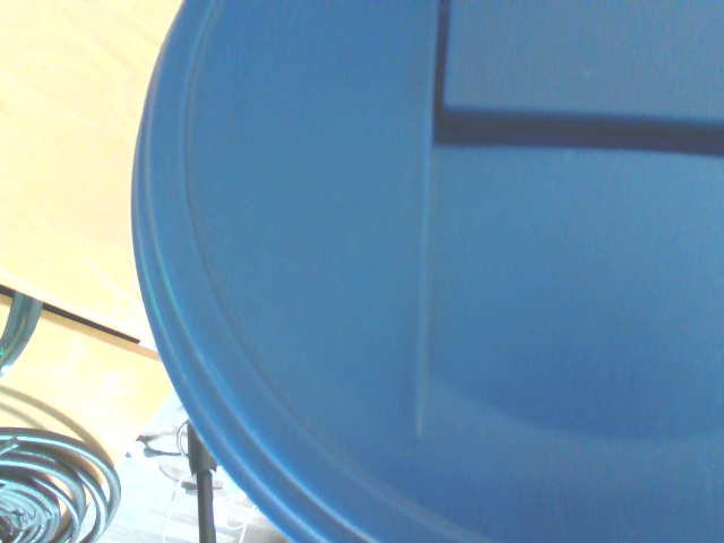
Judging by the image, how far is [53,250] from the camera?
360 millimetres

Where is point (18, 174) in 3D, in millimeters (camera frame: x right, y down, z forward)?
(-165, -43, 332)

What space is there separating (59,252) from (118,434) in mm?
321

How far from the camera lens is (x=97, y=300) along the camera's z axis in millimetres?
383

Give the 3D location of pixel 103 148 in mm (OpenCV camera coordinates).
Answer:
(-125, -56, 333)

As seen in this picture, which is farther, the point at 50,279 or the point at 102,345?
the point at 102,345

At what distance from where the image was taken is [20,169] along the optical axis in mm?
331

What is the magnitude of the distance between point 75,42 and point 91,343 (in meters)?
0.328

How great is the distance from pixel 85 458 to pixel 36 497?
0.048m

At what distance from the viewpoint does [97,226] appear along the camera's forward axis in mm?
358

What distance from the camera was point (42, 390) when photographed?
1.905ft

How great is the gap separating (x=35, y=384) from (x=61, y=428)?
0.055 meters

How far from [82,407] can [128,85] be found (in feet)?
1.239

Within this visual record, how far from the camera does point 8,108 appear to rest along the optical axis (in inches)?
12.28

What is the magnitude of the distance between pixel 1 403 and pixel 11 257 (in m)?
0.276

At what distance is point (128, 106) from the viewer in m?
0.323

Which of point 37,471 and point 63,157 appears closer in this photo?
point 63,157

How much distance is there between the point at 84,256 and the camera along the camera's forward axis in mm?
366

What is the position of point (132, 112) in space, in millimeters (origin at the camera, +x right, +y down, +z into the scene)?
(-109, -72, 325)

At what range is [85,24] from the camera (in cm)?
29.8

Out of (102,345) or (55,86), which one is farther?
(102,345)
